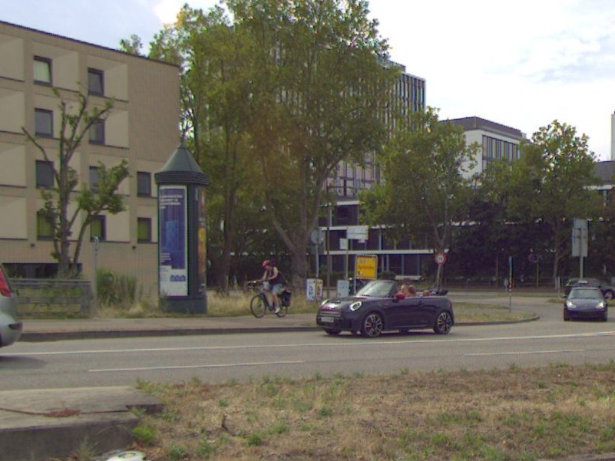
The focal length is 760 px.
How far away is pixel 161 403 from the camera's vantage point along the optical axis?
610cm

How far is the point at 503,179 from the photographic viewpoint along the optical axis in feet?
217

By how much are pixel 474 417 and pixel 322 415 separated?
1.25m

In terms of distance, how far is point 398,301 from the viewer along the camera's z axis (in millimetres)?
18704

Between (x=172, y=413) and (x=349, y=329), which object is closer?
(x=172, y=413)

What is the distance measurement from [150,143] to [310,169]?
41.8 feet

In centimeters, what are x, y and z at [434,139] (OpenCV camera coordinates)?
(1349, -920, 7961)

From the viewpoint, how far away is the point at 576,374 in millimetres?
7857

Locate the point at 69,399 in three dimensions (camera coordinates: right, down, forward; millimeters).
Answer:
(-1751, 1225, 5931)

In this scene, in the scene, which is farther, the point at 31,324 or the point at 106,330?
the point at 106,330

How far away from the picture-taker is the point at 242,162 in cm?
5533

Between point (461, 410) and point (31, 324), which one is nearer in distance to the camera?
point (461, 410)

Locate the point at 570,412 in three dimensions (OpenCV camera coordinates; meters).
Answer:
(2.26, 1.51, 6.20)

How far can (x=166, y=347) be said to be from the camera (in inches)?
518

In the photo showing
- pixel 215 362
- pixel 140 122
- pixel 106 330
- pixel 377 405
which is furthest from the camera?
pixel 140 122

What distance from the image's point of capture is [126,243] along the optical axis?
4881 cm

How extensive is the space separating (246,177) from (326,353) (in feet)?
144

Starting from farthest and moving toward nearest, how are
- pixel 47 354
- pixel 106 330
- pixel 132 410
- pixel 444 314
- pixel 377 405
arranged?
pixel 444 314 > pixel 106 330 > pixel 47 354 > pixel 377 405 > pixel 132 410

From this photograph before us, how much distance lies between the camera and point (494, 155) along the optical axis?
68181 mm

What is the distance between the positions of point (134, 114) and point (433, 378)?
146 feet

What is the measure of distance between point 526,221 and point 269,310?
163 feet

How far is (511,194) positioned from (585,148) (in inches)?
295

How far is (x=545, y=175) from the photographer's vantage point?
211 feet
